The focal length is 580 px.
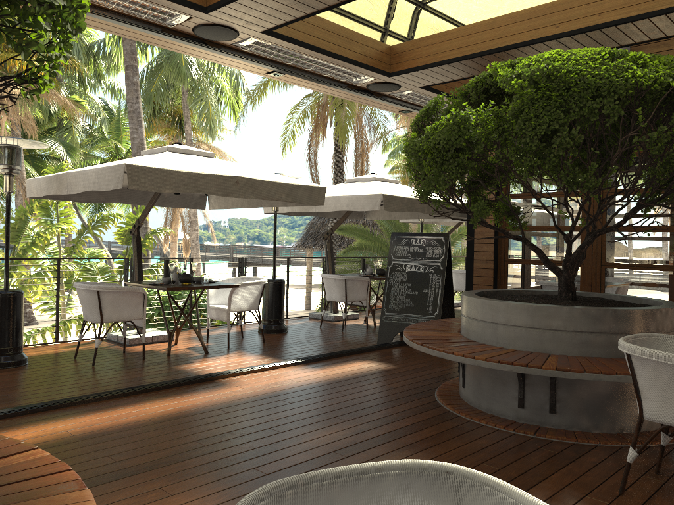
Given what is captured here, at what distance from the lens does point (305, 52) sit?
5.32 meters

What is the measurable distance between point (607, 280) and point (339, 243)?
17817mm

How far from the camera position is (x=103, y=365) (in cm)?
567

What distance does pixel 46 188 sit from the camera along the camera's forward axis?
20.0 feet

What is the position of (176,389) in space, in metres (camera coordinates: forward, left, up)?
(4.83, 1.33, -1.23)

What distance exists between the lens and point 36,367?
5.52 meters

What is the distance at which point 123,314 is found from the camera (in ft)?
19.0

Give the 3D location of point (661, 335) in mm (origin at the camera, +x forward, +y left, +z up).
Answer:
(3251, -1806, -526)

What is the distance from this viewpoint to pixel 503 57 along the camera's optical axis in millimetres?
5339

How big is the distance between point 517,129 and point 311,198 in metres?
3.25

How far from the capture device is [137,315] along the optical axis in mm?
5928

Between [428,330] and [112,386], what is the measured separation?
269cm

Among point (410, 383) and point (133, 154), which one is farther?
point (133, 154)

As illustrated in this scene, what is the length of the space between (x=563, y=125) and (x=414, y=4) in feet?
10.9

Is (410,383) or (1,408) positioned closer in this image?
(1,408)

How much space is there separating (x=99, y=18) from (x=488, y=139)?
310 cm

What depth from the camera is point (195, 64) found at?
893 inches

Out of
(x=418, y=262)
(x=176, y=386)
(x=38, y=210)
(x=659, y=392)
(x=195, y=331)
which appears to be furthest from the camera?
(x=38, y=210)

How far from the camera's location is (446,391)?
193 inches

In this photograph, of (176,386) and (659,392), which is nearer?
(659,392)

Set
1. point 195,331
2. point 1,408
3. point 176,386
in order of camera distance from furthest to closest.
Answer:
point 195,331, point 176,386, point 1,408

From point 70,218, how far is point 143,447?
1064cm

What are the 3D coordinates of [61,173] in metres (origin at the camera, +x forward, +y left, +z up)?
(5.85, 2.76, 0.68)
